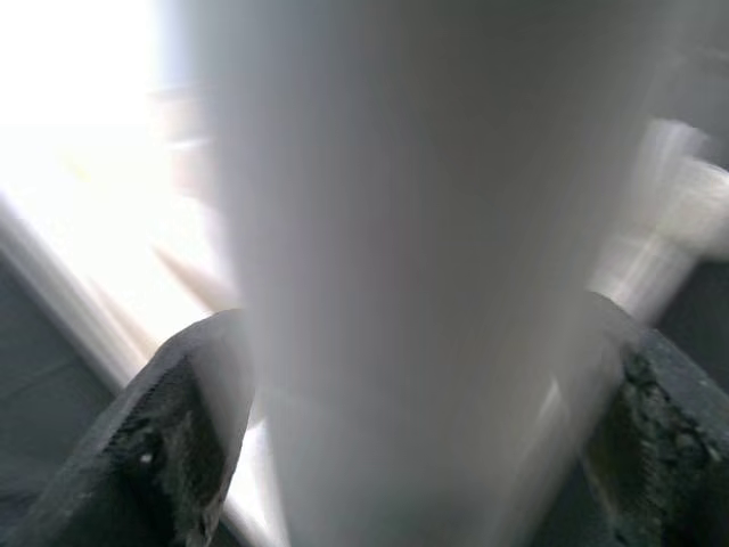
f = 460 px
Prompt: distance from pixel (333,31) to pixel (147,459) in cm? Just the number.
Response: 6.3

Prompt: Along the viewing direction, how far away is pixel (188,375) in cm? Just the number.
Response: 7.0

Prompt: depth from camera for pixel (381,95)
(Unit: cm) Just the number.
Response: 6.7

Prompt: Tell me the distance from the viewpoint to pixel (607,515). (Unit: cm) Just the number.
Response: 7.9

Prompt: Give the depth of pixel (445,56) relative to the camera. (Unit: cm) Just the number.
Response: 6.2

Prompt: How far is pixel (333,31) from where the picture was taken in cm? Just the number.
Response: 6.1

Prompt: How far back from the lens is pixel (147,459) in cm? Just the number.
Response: 6.1

